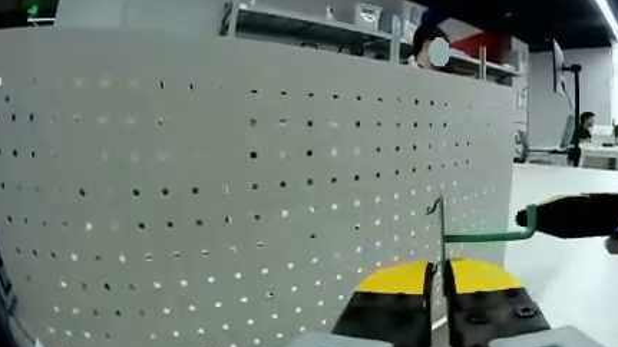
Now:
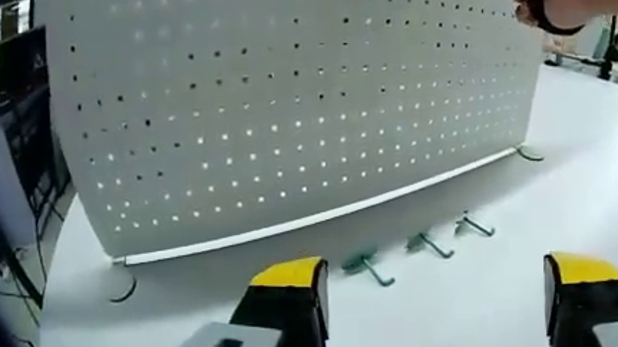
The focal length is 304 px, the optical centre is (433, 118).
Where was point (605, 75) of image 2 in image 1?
[574, 160]
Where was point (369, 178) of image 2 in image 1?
hidden
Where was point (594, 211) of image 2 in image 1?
hidden
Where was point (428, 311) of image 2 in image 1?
out of view
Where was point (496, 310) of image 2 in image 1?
out of view
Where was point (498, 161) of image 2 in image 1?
hidden
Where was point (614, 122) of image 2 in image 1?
hidden
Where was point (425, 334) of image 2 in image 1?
out of view
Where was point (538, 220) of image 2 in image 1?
out of view
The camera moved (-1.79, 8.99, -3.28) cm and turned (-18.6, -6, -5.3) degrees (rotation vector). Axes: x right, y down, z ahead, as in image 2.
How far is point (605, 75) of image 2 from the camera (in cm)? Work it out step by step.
Match in image 1: (574, 160)
Lens distortion: too large to triangulate
Depth by eye ≈ 212.9 cm
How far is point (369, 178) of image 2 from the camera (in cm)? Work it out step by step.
Match in image 1: hidden, so can't triangulate
Depth by eye ≈ 37.1 cm
